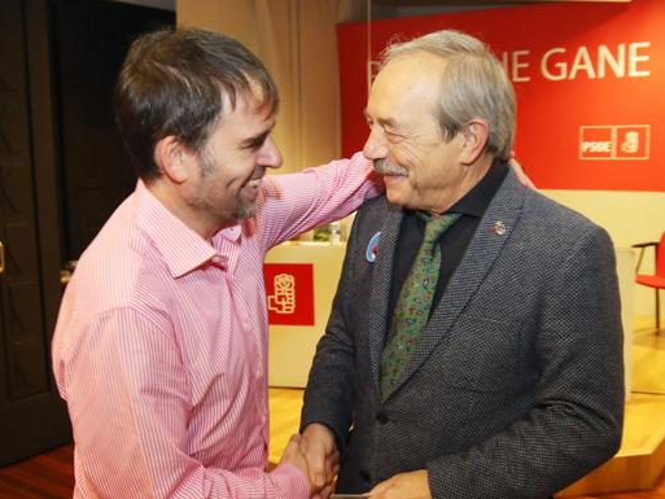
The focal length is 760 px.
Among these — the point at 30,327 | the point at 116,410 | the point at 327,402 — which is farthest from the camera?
the point at 30,327

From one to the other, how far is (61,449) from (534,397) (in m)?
3.71

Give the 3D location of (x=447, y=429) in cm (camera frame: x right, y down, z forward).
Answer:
(23, 36, 151)

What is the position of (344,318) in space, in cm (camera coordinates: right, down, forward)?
(3, 16, 182)

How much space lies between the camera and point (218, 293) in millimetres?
1455

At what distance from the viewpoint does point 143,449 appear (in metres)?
1.21

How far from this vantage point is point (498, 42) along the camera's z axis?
5958 mm

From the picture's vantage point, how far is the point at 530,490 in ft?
4.71

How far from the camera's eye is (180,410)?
1271 millimetres

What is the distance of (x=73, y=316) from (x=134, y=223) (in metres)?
0.20

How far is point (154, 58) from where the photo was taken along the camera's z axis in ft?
4.39

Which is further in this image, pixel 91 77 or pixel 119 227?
pixel 91 77

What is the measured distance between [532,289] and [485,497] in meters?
0.40

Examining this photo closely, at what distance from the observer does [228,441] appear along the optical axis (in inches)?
57.6

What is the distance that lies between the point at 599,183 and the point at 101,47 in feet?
13.1

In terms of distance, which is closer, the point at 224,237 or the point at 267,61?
the point at 224,237

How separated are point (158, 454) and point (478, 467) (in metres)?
0.61

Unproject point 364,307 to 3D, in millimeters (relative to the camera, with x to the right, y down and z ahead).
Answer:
(73, 131, 1704)

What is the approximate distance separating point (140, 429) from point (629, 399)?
402cm

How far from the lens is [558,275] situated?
1408 mm

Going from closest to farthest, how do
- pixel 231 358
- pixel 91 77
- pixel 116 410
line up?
pixel 116 410 → pixel 231 358 → pixel 91 77

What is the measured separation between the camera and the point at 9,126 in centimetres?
400
